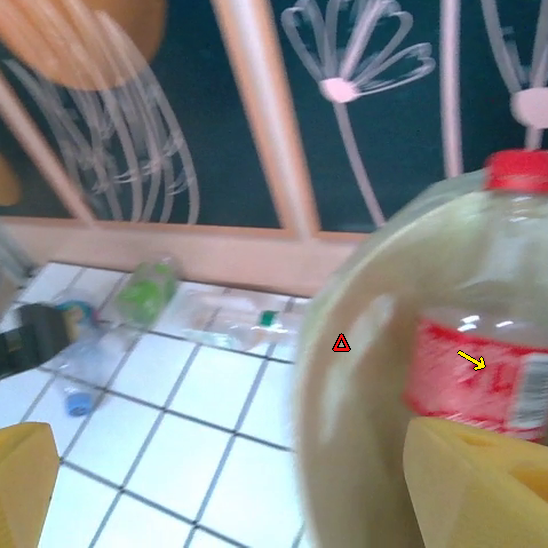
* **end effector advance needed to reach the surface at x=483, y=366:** 8.7cm.
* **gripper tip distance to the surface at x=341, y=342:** 12.5cm.
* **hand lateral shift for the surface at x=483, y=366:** 11.0cm right.
